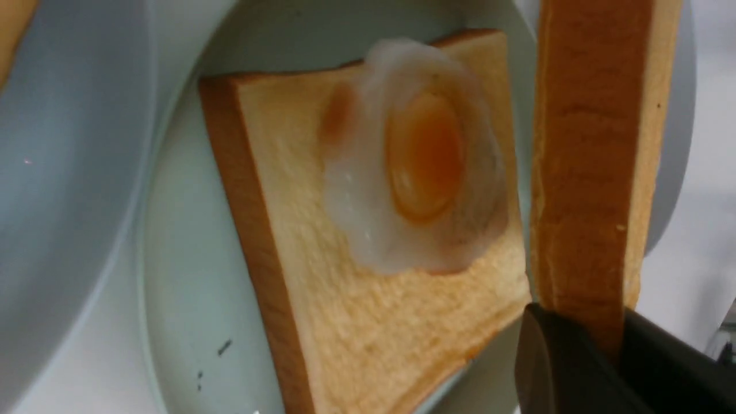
- Give me the range from the camera to pixel 172,46. [centimetres]
- 11.4 centimeters from the camera.
- Let me know the depth of pixel 363,150. [centimetres]
- 14.0 centimeters or so.
- How far into the scene is pixel 191,259, counting from the camera (centimetres)?
- Estimated at 13.1 centimeters.
- Looking at this photo, would you say pixel 394,238 is nearer to the camera than pixel 492,389? (Y/N)
- Y
- What's the distance to pixel 620,131 from the camera position (centimetres)?
- I'd estimate 8.2 centimeters.
- Tell me how far it is between pixel 620,131 and pixel 172,46. [centimetres]
- About 9.2 centimeters.
- How far into the scene is pixel 261,210, counting from the camera (centimetres)?
- About 12.7 centimeters from the camera.
